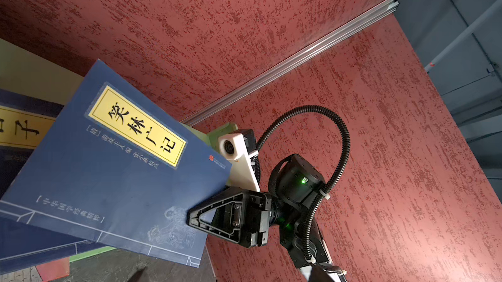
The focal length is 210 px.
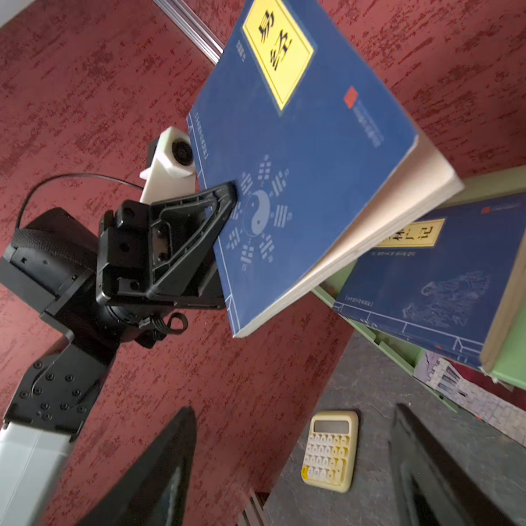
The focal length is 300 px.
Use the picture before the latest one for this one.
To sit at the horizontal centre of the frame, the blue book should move right.
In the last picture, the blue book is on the right.
